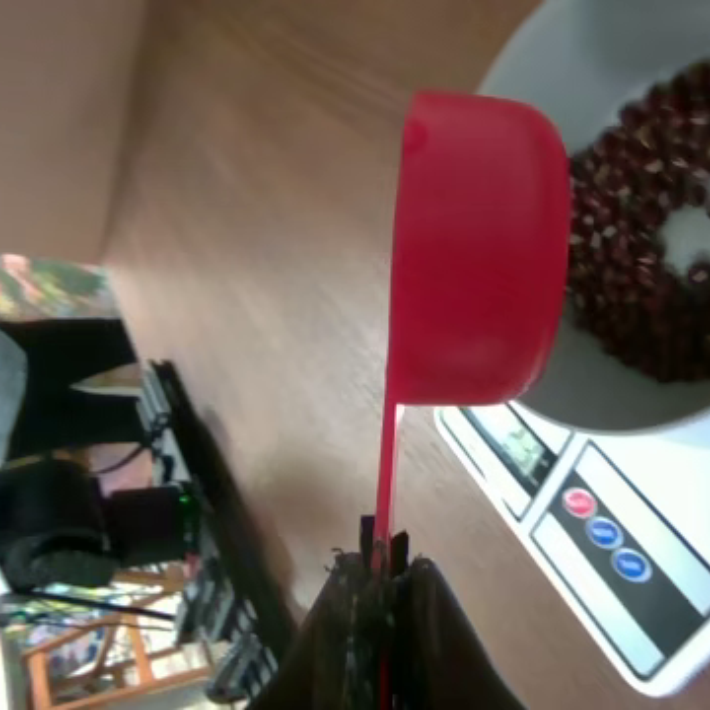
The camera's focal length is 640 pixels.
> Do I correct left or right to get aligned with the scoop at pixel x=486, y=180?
right
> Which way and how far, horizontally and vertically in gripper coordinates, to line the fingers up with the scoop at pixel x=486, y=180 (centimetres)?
1.3cm to the right and 5.5cm up
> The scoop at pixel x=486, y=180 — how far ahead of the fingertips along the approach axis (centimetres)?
about 2.9cm
